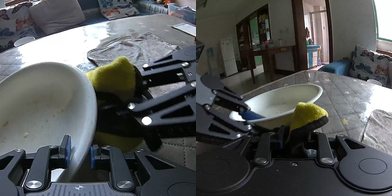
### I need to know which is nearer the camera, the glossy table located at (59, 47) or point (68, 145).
point (68, 145)

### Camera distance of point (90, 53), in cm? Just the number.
39.4

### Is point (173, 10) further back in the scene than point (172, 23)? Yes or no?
Yes

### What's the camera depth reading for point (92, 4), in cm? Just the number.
174.8

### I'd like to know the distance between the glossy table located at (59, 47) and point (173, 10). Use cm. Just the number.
185.4

